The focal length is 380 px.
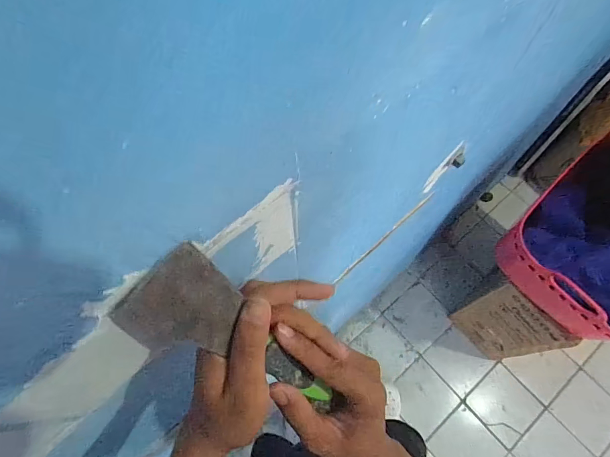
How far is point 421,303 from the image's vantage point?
4.712 ft

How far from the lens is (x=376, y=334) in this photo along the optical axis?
55.55 inches

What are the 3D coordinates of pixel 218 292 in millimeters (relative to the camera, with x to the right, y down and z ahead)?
(-51, 37, 220)

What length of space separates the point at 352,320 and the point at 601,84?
3.662 ft

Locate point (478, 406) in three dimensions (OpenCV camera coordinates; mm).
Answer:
(638, 652, 1383)

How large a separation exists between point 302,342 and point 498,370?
53.66 inches

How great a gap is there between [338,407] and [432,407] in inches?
49.02

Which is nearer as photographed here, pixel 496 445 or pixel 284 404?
pixel 284 404

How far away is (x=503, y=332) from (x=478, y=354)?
0.219 meters

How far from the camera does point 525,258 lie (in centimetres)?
84.5

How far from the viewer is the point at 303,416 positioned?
26.0cm

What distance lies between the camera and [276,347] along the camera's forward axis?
9.82 inches

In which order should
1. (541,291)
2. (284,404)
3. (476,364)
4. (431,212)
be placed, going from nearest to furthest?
(284,404)
(541,291)
(431,212)
(476,364)

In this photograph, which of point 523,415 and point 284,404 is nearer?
point 284,404

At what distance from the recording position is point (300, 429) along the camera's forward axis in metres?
0.263

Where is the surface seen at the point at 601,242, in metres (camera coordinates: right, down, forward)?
(0.884, 0.043, 1.125)

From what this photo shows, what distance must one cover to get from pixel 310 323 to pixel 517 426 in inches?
55.22

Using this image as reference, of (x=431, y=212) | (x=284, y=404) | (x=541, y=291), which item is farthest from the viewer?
(x=431, y=212)

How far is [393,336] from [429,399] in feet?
0.797

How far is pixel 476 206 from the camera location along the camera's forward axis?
162.2 cm

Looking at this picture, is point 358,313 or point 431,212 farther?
point 358,313

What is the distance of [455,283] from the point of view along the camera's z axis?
1.457 meters

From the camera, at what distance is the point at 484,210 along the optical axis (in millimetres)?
1608
